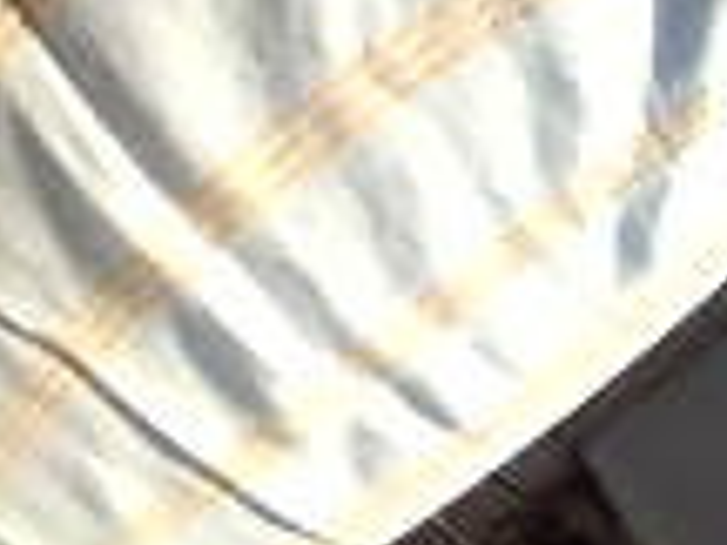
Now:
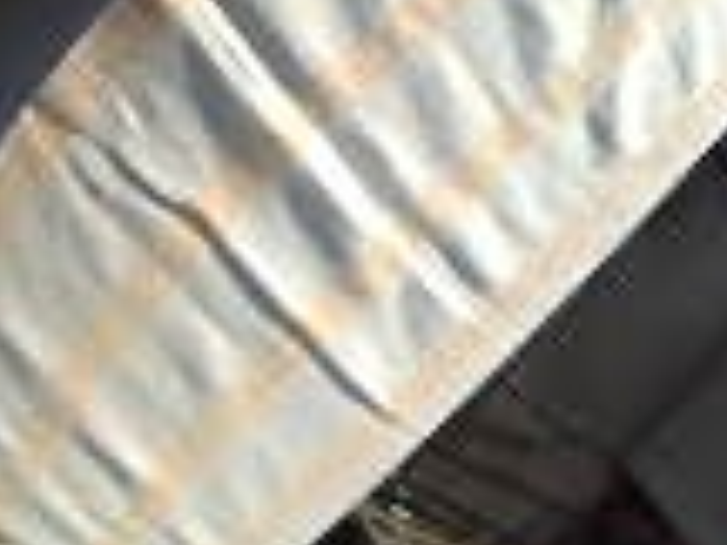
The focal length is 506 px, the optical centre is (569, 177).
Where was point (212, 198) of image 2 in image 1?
[78, 331]
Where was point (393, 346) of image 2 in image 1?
[333, 484]
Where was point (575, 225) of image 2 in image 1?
[584, 350]
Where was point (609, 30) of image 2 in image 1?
[671, 109]
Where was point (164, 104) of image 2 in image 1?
[2, 214]
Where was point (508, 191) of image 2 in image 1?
[497, 320]
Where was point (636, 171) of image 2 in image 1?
[671, 289]
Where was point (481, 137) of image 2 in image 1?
[465, 255]
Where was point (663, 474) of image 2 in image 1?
[617, 468]
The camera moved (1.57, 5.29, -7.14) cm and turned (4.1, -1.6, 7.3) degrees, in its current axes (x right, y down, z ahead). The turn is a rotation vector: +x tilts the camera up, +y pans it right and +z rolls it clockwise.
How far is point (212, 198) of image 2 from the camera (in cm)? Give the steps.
Match in image 1: (78, 331)
Lens distortion: too large to triangulate
Estimated depth: about 16.2 cm
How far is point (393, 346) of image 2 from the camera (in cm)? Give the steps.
Match in image 1: (333, 484)
Lens distortion: too large to triangulate
Estimated depth: about 21.8 cm
